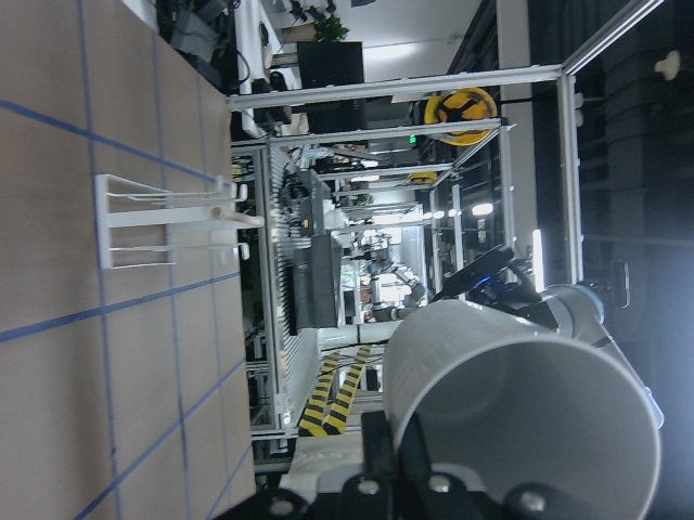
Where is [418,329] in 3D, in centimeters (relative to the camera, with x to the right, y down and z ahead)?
(2.5, 2.8, 20.1)

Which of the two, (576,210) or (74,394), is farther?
(576,210)

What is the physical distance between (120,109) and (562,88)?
3.659 ft

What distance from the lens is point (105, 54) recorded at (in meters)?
0.721

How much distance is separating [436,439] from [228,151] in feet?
3.953

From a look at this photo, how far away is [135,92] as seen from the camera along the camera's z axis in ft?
2.642

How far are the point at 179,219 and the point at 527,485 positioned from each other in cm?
63.2

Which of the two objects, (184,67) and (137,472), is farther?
(184,67)

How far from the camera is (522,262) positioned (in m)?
0.541

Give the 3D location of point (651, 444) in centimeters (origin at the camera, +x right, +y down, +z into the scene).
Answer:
(9.5, 6.0, 16.2)

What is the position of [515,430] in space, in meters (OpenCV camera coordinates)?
(0.070, 0.075, 0.222)

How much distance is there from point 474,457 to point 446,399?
0.030 metres

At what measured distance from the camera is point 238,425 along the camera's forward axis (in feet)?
4.156

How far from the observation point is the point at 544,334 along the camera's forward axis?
0.515ft

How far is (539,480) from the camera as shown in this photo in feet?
0.650

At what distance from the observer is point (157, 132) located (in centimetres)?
88.5

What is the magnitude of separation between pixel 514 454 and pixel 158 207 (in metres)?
0.799

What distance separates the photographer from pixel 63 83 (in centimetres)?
61.6

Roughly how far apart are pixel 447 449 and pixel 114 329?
0.611 m

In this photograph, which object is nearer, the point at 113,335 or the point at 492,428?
the point at 492,428

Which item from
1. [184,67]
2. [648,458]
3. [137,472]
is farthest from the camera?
[184,67]

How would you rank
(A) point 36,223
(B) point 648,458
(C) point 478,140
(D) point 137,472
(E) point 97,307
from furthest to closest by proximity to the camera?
1. (C) point 478,140
2. (D) point 137,472
3. (E) point 97,307
4. (A) point 36,223
5. (B) point 648,458

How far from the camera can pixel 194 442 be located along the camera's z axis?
38.63 inches
